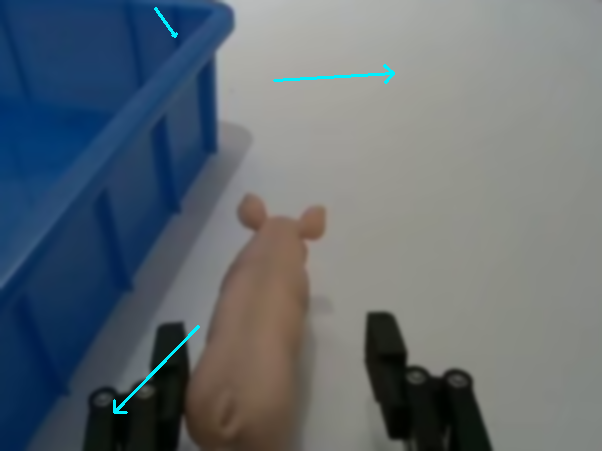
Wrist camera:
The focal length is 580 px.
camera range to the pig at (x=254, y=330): 159 millimetres.
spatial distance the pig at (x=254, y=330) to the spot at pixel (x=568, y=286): 145 millimetres.
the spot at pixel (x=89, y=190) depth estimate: 169 millimetres.
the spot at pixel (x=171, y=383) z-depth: 156 millimetres.
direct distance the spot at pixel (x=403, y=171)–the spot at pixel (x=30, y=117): 200 millimetres.
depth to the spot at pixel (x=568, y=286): 241 millimetres.
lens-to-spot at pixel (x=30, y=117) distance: 303 millimetres.
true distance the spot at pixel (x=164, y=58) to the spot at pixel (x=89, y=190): 130 millimetres.
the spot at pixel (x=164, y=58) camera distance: 277 millimetres.
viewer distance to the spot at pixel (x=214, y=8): 257 millimetres.
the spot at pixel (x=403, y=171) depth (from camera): 290 millimetres.
